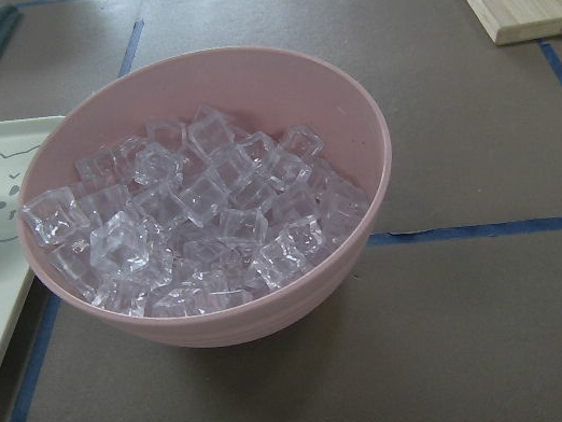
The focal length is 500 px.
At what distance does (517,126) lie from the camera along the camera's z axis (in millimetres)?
389

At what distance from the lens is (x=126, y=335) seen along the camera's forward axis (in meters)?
0.32

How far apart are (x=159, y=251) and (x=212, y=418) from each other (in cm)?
9.8

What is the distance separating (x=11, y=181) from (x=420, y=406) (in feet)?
1.20

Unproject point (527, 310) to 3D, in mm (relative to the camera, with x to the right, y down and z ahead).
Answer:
(148, 60, 292)

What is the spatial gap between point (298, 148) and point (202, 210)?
7.7 cm

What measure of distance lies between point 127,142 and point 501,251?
0.26 meters

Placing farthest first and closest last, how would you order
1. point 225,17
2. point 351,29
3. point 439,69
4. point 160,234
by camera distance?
1. point 225,17
2. point 351,29
3. point 439,69
4. point 160,234

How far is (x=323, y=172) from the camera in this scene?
31.5 cm

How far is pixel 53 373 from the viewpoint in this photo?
312 millimetres

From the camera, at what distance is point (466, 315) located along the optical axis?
0.972 ft

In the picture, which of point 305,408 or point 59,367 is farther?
point 59,367

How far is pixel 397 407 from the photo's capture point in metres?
0.27

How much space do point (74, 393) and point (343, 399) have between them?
0.16 meters

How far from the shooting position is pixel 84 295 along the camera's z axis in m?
0.25

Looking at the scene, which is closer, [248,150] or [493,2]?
[248,150]

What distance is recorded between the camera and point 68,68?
0.53 metres

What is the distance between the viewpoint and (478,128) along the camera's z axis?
394 mm

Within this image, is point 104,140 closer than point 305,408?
No

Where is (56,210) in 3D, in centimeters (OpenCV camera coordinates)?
(-11.8, 0.0, 27.1)

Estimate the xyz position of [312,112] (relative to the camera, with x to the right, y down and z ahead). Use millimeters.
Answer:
(21, -65, 333)

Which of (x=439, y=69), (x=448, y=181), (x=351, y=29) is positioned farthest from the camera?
(x=351, y=29)
